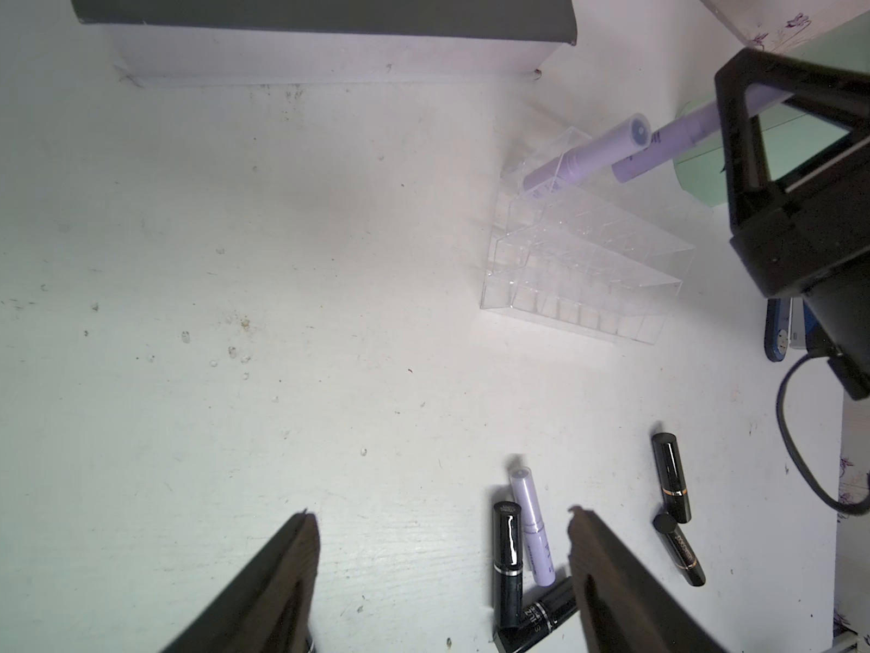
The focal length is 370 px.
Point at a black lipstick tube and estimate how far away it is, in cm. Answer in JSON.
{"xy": [665, 443], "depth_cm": 33.7}
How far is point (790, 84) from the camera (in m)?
0.15
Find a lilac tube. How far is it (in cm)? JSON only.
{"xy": [679, 134], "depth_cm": 19.1}
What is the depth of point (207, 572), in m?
0.19
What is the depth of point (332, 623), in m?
0.22
